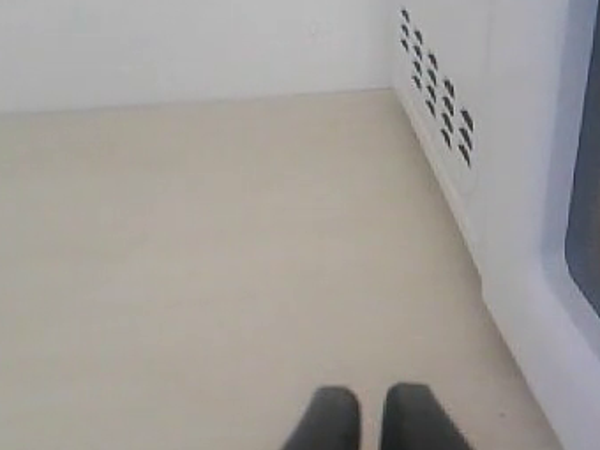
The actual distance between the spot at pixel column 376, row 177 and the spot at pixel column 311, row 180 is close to 3.2 centimeters.
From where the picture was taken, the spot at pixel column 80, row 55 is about 51.2 centimeters away.
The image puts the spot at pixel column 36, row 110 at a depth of 53.2 centimeters.
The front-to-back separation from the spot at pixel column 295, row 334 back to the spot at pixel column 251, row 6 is 17.8 centimeters.
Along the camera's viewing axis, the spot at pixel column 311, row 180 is 43.1 centimeters out.
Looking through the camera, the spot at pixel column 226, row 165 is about 45.5 centimeters away.
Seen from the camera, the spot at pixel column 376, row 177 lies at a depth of 42.9 centimeters.
